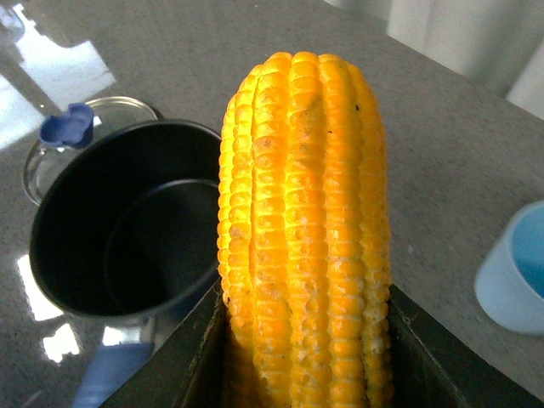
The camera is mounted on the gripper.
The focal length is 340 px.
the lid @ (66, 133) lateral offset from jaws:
Left: 22.1 centimetres
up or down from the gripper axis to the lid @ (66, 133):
Down
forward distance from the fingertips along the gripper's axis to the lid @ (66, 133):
26.2 centimetres
